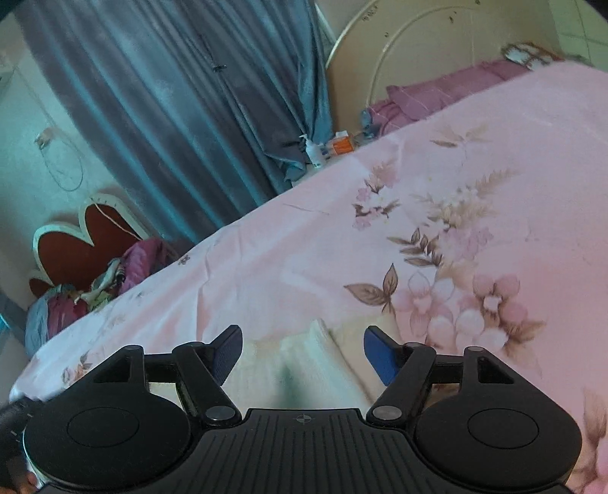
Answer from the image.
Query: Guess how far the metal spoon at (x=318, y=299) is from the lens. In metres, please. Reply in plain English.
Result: This image doesn't seem to have a metal spoon in it.
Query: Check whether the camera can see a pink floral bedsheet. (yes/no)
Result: yes
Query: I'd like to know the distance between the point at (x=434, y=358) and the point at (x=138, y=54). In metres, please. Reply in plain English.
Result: Looks like 1.559 metres.
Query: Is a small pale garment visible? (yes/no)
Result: yes
